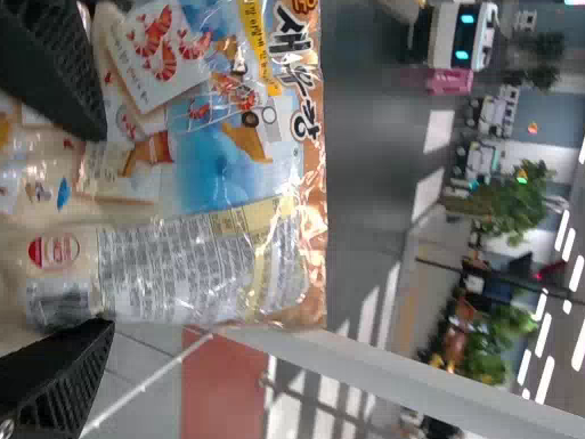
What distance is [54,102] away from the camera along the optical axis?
13.3 centimetres

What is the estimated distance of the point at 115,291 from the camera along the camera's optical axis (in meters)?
0.15

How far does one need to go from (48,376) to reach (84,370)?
1.7 centimetres

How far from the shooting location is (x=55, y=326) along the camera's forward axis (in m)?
0.15

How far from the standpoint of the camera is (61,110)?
137 millimetres

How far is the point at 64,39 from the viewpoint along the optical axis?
0.13 metres

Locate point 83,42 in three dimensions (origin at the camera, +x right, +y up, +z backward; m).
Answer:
(-0.065, 0.056, -0.138)

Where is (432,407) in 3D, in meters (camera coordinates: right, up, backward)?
(0.061, -0.082, -0.196)

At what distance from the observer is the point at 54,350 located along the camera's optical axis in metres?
0.14

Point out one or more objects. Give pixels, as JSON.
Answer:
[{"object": "beige shrimp-snack bag", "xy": [237, 169]}]

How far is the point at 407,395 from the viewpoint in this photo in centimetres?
20.0

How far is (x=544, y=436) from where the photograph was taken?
17.8cm
